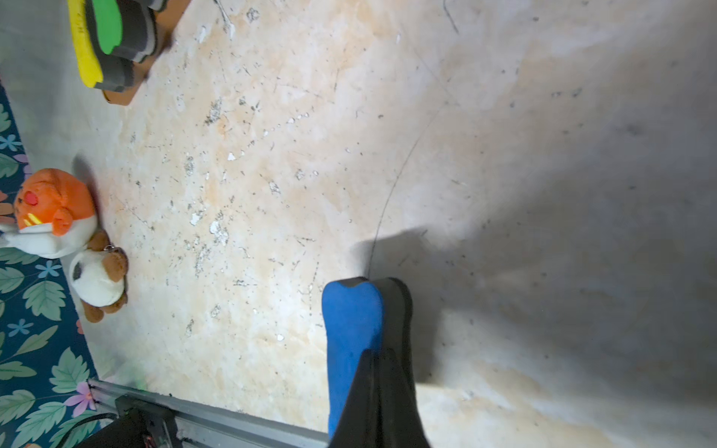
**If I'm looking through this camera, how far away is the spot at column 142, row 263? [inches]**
Its depth is about 12 inches.

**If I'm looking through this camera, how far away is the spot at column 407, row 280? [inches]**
Its depth is about 5 inches.

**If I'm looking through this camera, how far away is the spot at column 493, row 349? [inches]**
Its depth is about 4 inches.

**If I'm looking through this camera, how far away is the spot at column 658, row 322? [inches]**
Its depth is about 3 inches.

